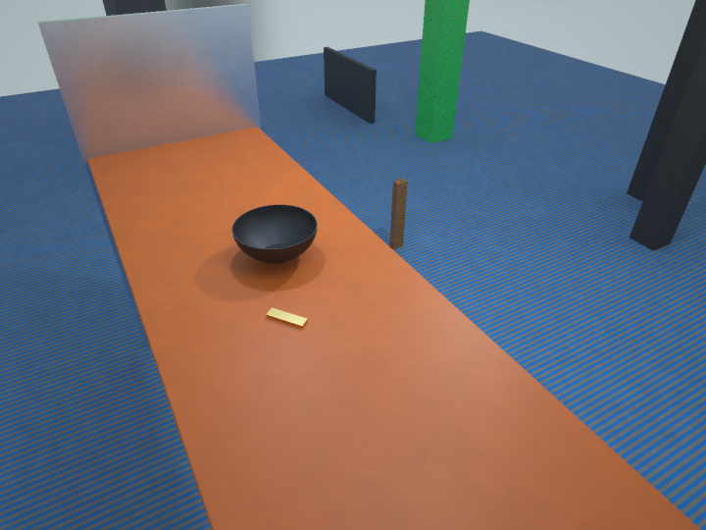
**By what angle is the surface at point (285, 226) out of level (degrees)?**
around 49 deg

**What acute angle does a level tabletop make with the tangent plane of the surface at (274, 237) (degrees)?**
around 37 deg

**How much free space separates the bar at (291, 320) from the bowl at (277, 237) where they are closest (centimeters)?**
around 10.8 cm

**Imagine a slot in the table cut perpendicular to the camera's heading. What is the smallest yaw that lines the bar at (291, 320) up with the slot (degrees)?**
around 24 deg

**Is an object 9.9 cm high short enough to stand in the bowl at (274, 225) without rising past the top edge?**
no

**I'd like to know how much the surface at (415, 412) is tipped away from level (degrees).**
around 0 deg

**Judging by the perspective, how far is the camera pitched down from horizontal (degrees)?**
around 36 deg

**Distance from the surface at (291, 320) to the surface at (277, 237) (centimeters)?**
around 27.0 cm

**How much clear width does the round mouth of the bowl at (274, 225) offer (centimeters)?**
around 17.0 cm

